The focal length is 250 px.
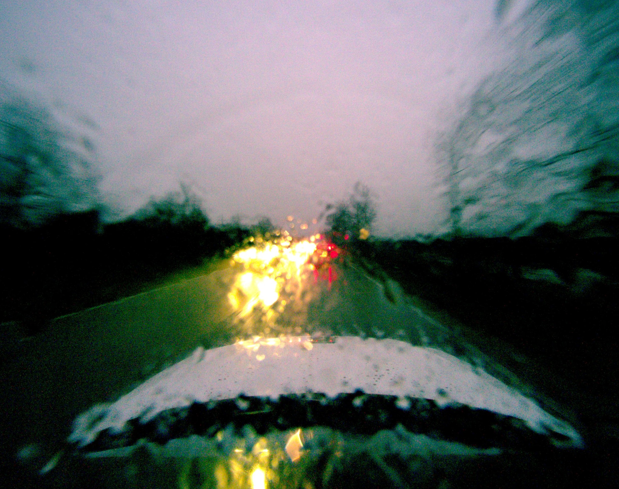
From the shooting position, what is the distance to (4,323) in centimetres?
522

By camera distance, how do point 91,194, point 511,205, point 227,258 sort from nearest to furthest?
point 511,205 < point 91,194 < point 227,258

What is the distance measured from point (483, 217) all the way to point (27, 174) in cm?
1991

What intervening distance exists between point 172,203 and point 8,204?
9470 millimetres

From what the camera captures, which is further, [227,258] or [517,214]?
[227,258]

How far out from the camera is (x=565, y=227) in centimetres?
630

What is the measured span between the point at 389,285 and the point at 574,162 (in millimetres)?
5873

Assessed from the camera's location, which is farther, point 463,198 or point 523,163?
point 463,198

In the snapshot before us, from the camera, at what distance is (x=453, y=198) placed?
38.0 ft

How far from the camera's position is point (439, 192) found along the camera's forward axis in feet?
41.8

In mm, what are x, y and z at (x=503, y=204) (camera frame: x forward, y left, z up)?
(10073, -7978, 1616)

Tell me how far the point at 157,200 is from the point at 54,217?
740 centimetres

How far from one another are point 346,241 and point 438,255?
6710 millimetres

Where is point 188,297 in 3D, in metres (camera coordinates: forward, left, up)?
(7.26, 3.48, -1.50)

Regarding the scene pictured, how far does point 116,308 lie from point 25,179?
785 centimetres

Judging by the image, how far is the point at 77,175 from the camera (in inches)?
452

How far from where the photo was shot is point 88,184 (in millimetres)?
11703

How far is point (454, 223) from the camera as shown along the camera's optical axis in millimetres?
11699

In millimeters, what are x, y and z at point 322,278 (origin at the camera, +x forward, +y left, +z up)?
(19448, -971, -2583)

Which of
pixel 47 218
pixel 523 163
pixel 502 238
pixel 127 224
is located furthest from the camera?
pixel 127 224

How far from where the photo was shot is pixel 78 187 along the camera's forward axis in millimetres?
11453

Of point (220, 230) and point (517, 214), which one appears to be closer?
point (517, 214)

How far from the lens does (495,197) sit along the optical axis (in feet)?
36.1
